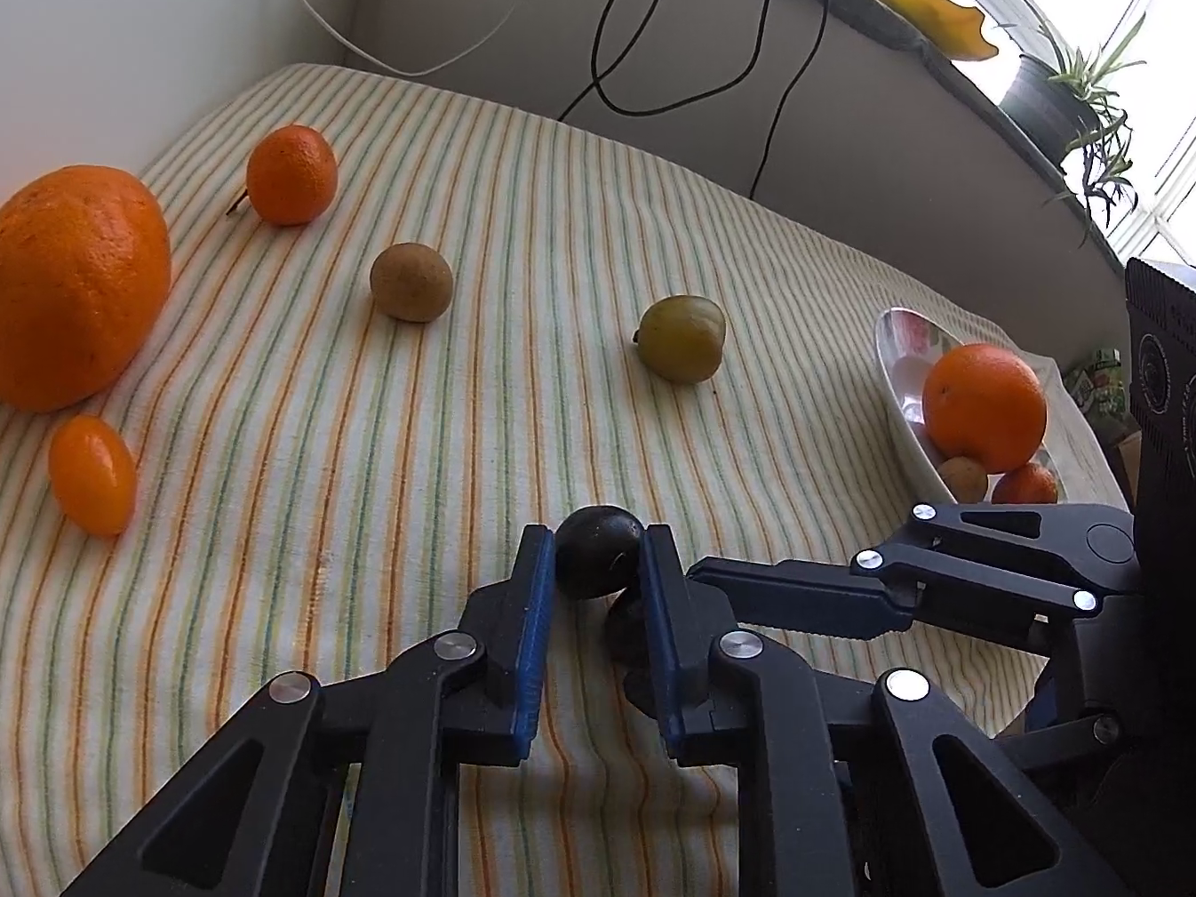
In image coordinates where x increases rightward, what sign, negative or positive, does the horizontal displacement from the round greenish-yellow plum located at (681,340) to the brown round kiwi-like fruit located at (410,282) have?
[A] positive
[B] negative
Answer:
B
If the small round dark purple plum located at (597,562) should be pushed away from the mandarin located at (291,175), do the fingers go on its left or right side in the camera image?
[A] right
[B] left
Answer:
B
If you traced a finger across the picture starting from its left side, would it hit the mandarin located at (291,175) after the small round dark purple plum located at (597,562)?
[A] no
[B] yes
Answer:
A
In a coordinate system for this image where y increases upward, would the round greenish-yellow plum located at (681,340) get a higher y value than the small round dark purple plum located at (597,562)?
[A] yes
[B] no
Answer:
A
Rotate this image 180 degrees: would the small round dark purple plum located at (597,562) then appear lower than the mandarin located at (291,175)?
[A] no
[B] yes
Answer:
A
